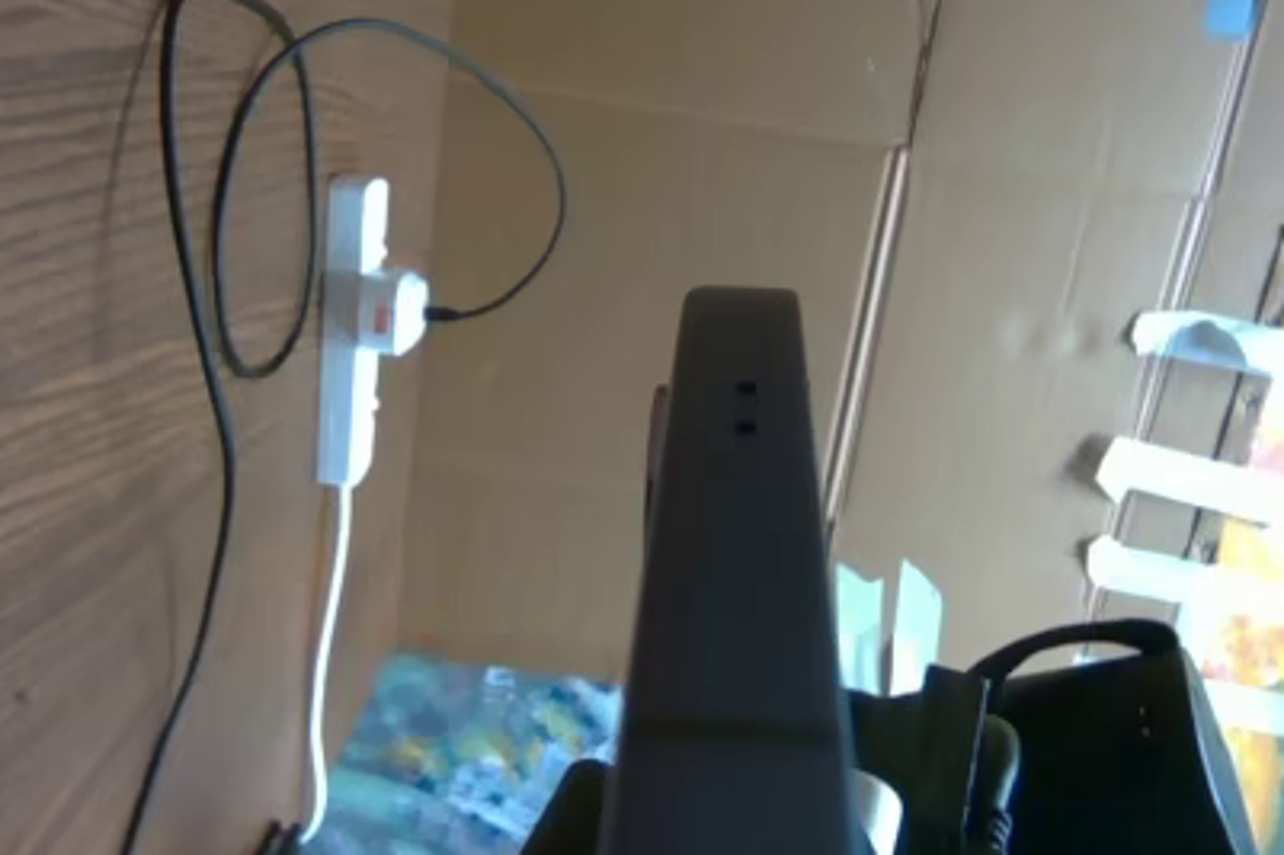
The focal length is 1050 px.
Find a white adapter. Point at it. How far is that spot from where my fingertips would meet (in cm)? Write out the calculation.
Where the fingertips would meet: pixel (644, 812), depth ~ 9.5 cm
White adapter: pixel (373, 315), depth ~ 66.3 cm
Ahead = object depth - fingertip depth = 66.3 - 9.5 = 56.8 cm
Right of the fingertips ~ -17.9 cm
Down from the fingertips ~ -11.6 cm
Distance = sqrt(ahead**2 + right**2 + down**2) = sqrt(56.8**2 + (-17.9)**2 + (-11.6)**2) = 60.7 cm
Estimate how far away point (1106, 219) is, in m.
1.03
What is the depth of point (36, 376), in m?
0.34
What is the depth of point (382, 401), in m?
0.89
